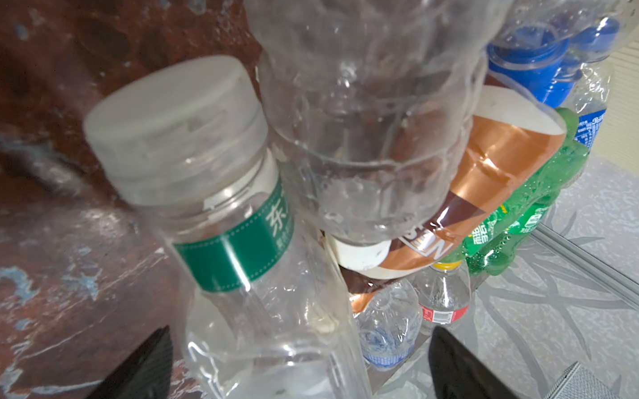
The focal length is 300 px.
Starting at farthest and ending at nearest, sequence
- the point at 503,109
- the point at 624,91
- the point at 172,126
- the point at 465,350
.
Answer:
the point at 624,91 > the point at 503,109 > the point at 465,350 > the point at 172,126

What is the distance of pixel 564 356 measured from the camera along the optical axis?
2.411 ft

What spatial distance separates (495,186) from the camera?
0.445ft

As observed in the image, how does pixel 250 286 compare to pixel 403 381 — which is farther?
pixel 403 381

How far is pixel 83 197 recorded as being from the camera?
89mm

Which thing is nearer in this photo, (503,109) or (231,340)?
(231,340)

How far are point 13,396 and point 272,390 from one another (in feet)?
0.350

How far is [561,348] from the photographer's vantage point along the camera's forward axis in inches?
29.27

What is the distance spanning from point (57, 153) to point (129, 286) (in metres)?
0.062

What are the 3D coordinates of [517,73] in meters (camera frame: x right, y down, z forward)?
(0.092, -0.056, 0.143)

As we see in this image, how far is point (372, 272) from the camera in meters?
0.164

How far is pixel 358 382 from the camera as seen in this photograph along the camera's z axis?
0.417 ft

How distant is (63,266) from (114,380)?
1.97 inches

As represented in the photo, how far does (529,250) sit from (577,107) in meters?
0.715

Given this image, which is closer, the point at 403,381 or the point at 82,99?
the point at 82,99

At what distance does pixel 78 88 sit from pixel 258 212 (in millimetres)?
56

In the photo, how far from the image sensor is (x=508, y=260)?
1.008ft

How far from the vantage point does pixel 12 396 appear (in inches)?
4.52

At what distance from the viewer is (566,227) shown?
32.18 inches

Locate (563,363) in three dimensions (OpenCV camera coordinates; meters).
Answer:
(0.528, 0.330, 0.728)

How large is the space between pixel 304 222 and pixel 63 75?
0.077m

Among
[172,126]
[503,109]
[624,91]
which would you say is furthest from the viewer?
[624,91]

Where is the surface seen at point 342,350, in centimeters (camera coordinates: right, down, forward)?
(0.7, 4.8, 10.9)
